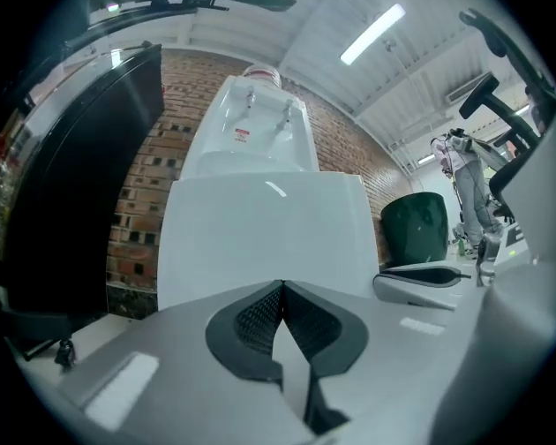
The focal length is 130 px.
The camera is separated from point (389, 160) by 2317 millimeters.
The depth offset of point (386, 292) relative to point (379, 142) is -2181 millimeters.
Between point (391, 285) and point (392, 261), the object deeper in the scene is point (392, 261).
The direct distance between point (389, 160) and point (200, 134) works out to 3636 millimeters.
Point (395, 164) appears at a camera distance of 2586 millimeters.
